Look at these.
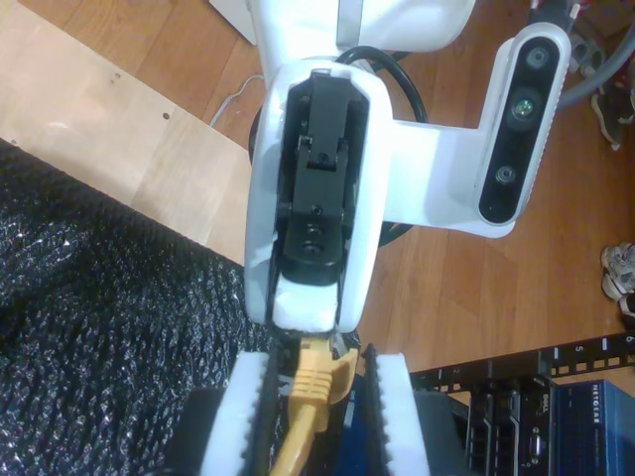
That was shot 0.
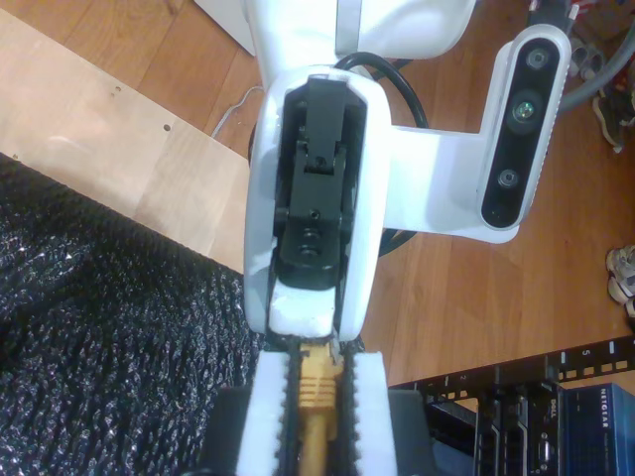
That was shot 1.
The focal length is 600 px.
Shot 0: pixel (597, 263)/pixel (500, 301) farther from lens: Pixel (597, 263)
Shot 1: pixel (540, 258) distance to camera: 2.56 m
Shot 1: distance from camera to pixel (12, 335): 0.43 m
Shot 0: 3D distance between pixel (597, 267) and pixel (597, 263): 0.02 m
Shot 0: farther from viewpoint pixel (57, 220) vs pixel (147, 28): Pixel (147, 28)
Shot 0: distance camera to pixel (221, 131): 1.74 m
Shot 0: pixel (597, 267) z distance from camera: 2.90 m
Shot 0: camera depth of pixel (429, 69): 2.46 m
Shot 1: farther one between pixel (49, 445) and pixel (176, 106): Pixel (176, 106)
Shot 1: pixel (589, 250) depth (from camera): 2.86 m
